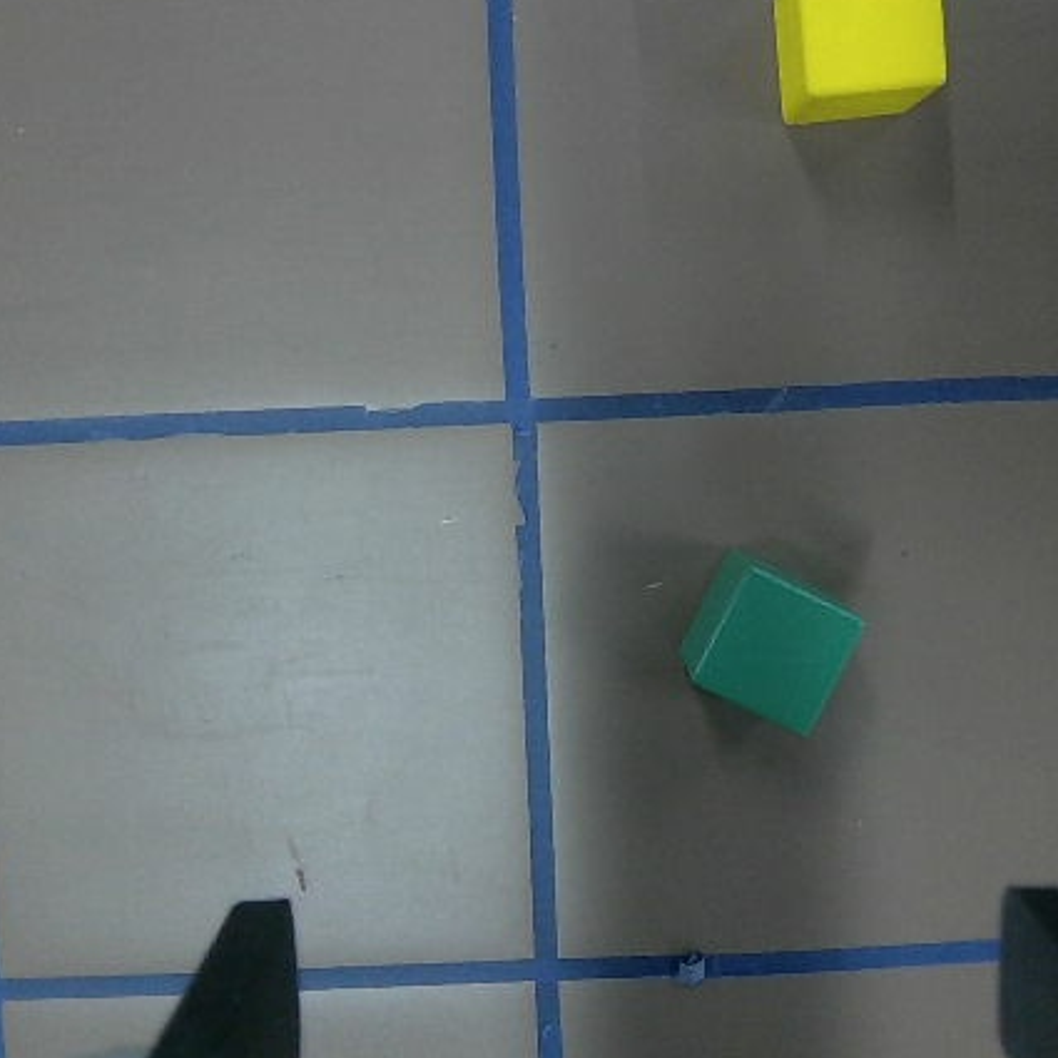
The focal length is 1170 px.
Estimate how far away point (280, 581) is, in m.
0.489
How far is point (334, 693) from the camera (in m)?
0.497
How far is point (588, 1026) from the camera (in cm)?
52.2
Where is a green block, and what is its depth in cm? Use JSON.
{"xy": [772, 641], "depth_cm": 44.1}
